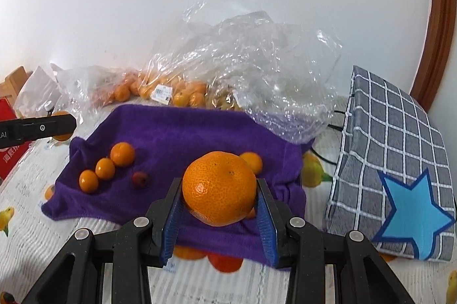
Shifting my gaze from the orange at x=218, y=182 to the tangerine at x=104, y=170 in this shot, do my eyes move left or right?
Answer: left
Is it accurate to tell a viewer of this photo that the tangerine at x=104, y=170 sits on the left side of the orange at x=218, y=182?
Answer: yes
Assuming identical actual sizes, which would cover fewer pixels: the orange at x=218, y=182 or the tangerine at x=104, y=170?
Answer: the tangerine
